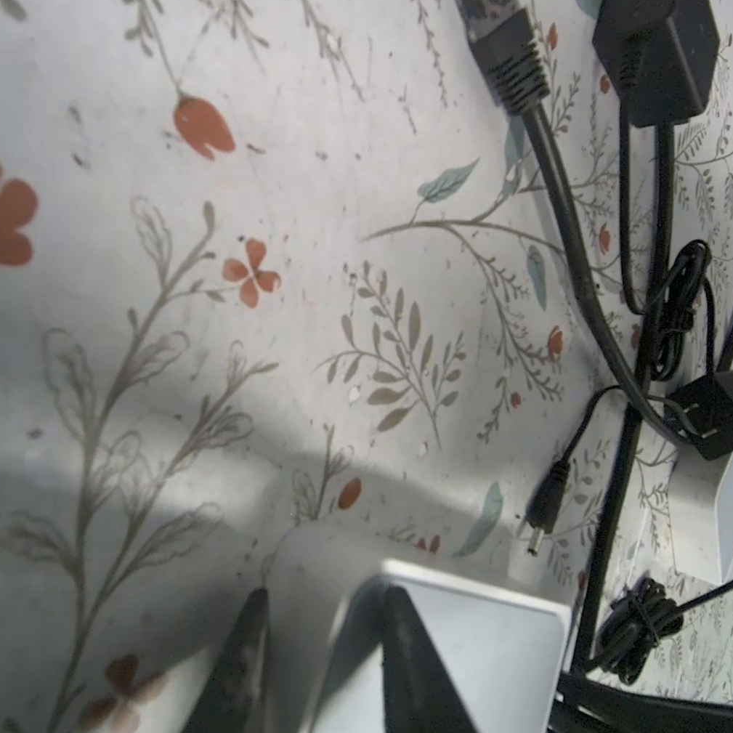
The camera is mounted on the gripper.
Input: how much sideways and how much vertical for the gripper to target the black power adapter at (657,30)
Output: 11.6 cm right, 10.0 cm up
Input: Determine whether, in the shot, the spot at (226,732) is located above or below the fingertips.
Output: below
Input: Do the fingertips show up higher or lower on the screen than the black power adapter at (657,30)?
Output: lower
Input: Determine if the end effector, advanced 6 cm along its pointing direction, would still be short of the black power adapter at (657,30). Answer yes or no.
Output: yes
